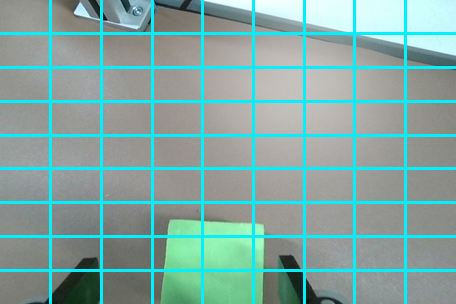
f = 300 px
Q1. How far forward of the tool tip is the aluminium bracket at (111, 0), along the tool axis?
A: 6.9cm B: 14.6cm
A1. B: 14.6cm

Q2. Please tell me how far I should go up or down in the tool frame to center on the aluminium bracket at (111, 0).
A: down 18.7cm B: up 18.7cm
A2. B: up 18.7cm

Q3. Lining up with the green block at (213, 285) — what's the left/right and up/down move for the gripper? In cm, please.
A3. Right 1.3cm, then down 1.6cm

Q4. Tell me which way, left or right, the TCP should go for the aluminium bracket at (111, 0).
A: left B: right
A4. A: left

